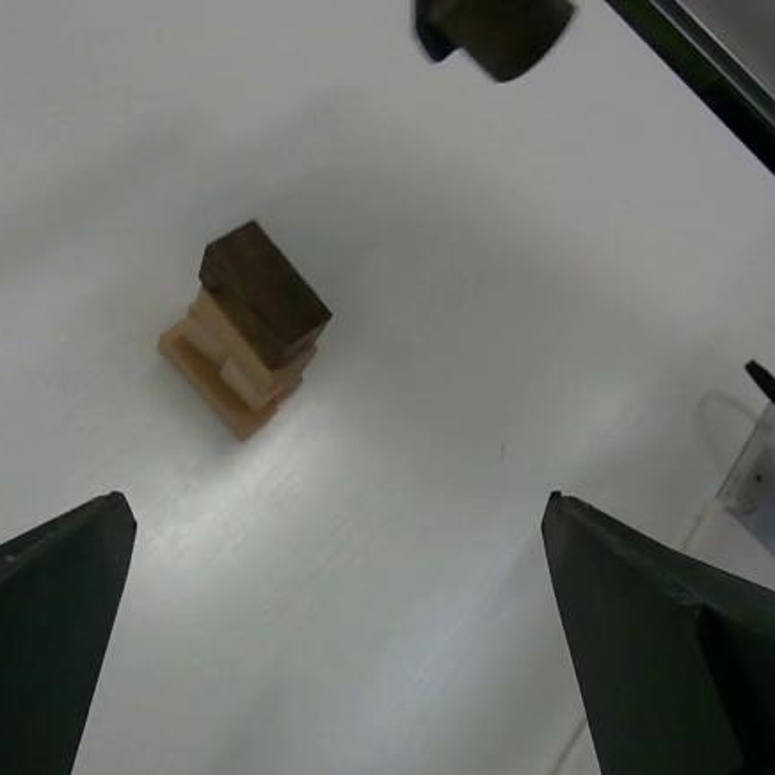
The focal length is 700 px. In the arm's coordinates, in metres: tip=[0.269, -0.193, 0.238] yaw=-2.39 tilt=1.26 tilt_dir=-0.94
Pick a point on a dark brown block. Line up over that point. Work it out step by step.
Dark brown block: at (249, 279)
Going straight down, the gripper lands at: (194, 622)
Gap right in the image ≈ 0.001 m
Gap up in the image ≈ 0.140 m
Image right, in the arm's axes = (cos(yaw), sin(yaw)) = (cos(-2.39), sin(-2.39)) = (-0.731, -0.683)
Image up, in the arm's axes = (-sin(yaw), cos(yaw)) = (0.683, -0.731)
Move = gap right × image right + gap up × image up = 0.001 × (-0.731, -0.683) + 0.140 × (0.683, -0.731) = (0.095, -0.103) m
Goal = tip + move = (0.269, -0.193) + (0.095, -0.103) = (0.364, -0.296) m
Distance to move = √(0.095² + (-0.103)²) = 0.140 m
Lined up before moving (within 0.02 m)? 0.140 ≥ 0.02, so no
